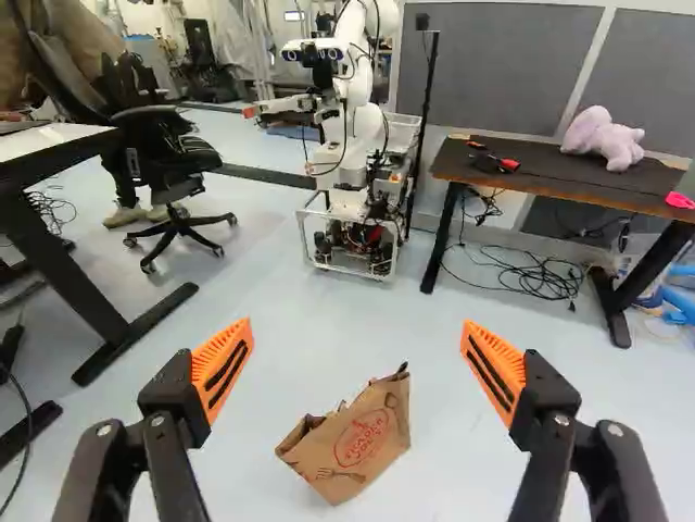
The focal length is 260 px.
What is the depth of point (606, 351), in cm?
112.4
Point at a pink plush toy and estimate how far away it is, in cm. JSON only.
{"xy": [605, 140], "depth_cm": 101.0}
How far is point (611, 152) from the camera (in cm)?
100.0
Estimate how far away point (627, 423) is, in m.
0.904
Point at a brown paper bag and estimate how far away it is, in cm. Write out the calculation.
Location: (364, 440)
Edge pixels: (299, 475), (408, 411)
Span in the image = sqrt((408 - 299)^2 + (475 - 411)^2) = 126 px
Actual span ≈ 32.5 cm
Distance from the camera = focal length * actual span / span in the image = 260 * 32.5 / 126 = 67.1 cm
